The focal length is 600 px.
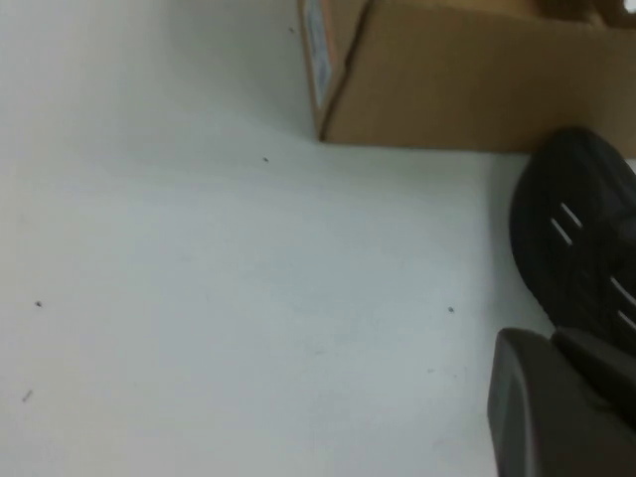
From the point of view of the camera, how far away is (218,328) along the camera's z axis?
34.2 cm

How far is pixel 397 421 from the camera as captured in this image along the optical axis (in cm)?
33.7

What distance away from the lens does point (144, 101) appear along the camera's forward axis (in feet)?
1.354

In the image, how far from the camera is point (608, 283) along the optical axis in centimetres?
35.1

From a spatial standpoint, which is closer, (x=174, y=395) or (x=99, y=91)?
(x=174, y=395)

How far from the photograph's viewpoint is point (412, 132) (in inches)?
16.30

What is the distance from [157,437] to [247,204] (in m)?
0.154

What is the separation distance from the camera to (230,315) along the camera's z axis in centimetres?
34.7

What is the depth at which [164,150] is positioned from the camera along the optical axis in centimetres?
39.6

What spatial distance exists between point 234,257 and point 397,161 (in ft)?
0.475

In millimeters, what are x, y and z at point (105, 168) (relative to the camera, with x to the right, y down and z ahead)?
(-131, -52, 380)

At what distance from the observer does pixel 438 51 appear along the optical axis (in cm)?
34.7

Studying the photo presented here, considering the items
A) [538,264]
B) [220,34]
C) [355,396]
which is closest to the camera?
[355,396]

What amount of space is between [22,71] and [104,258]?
155 mm

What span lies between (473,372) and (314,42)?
0.252 m

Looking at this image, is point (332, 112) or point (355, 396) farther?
point (332, 112)

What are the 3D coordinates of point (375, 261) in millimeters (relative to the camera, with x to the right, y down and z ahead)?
(39, 6, 387)

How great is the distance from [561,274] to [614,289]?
3.3 cm

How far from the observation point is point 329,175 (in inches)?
16.31

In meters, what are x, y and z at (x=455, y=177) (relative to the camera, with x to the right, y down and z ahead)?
(0.102, -0.054, 0.437)

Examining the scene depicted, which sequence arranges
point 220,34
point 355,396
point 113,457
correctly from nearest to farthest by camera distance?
1. point 113,457
2. point 355,396
3. point 220,34

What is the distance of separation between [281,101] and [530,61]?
17.1 centimetres

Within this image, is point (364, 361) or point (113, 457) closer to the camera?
point (113, 457)
